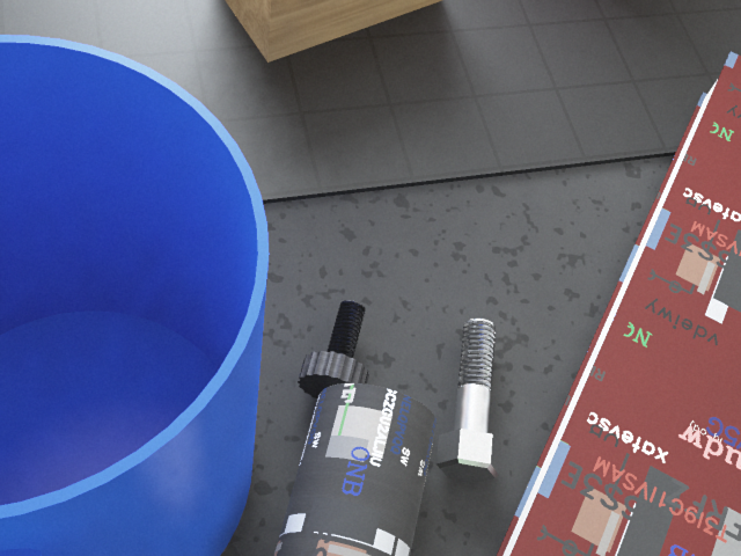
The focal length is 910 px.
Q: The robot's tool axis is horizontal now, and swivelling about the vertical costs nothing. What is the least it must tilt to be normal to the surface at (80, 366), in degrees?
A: About 90 deg.
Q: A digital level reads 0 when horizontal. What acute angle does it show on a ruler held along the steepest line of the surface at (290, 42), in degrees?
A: About 90 deg.
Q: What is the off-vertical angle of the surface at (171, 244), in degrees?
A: About 0 deg.
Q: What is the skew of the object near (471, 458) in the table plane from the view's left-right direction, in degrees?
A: About 82 deg.
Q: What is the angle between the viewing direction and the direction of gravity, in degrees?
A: About 30 deg.
